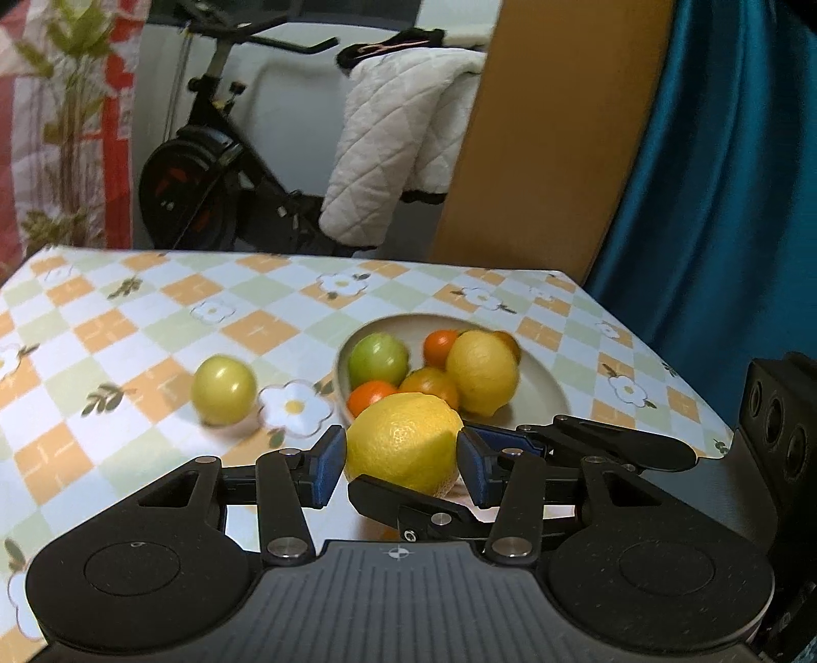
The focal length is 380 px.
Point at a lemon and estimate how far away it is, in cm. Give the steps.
Location: (483, 369)
Endpoints: (466, 332), (499, 407)
Apparent span = √((499 − 466)² + (407 − 332)²) = 82 px
Real span ≈ 6.3 cm
Distance from the camera = focal length × real span / apparent span = 380 × 6.3 / 82 = 29.2 cm
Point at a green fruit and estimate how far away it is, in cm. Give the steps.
Location: (378, 355)
Endpoints: (348, 362), (408, 358)
Apparent span = √((408 − 348)² + (362 − 358)²) = 60 px
Real span ≈ 4.4 cm
Distance from the camera = focal length × real span / apparent span = 380 × 4.4 / 60 = 27.9 cm
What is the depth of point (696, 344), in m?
0.496
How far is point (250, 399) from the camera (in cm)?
23.3
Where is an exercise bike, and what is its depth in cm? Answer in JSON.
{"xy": [208, 189], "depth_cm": 100.0}
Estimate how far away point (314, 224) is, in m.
0.980
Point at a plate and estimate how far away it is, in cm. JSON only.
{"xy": [537, 399], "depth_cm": 32.7}
